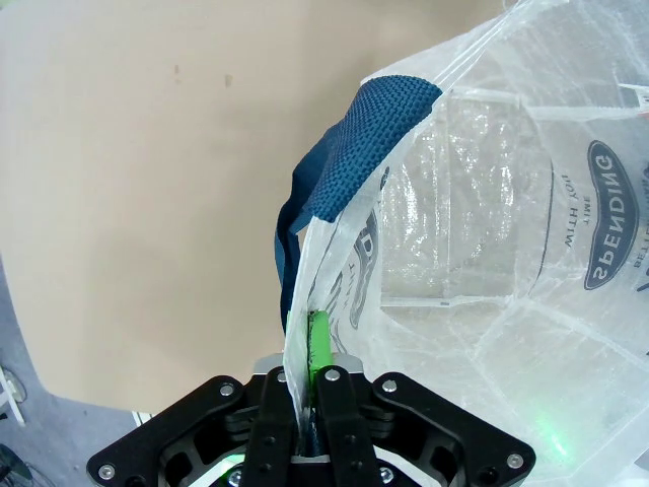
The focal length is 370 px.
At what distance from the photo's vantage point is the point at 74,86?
1.085 feet

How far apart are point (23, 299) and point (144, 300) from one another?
224 mm

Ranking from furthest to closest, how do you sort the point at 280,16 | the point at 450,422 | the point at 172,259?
the point at 172,259
the point at 280,16
the point at 450,422

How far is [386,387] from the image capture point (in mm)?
103

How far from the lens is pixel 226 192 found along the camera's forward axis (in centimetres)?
36.4

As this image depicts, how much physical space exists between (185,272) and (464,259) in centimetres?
30.6

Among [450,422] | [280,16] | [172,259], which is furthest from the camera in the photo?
[172,259]

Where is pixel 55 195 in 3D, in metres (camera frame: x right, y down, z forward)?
(-0.330, -0.065, 0.363)

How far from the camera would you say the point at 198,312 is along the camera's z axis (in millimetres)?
400

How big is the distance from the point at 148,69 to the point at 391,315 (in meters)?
0.372

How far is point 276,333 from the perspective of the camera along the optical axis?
40.6 cm

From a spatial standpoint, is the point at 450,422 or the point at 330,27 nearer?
the point at 450,422

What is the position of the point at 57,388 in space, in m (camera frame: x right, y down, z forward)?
(-0.425, 0.223, 0.446)

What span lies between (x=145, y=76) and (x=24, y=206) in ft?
0.794

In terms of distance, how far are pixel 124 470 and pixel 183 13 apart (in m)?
0.404

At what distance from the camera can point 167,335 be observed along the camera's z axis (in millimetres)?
409

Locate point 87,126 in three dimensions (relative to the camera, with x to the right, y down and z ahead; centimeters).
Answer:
(-27.0, -14.0, 34.4)

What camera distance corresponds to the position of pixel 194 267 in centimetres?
38.6

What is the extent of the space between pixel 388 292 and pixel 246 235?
16.1 centimetres

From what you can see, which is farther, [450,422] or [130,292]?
[130,292]

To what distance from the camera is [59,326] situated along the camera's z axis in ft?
1.349

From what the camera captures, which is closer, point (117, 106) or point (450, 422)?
point (450, 422)

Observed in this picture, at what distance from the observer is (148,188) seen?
363mm
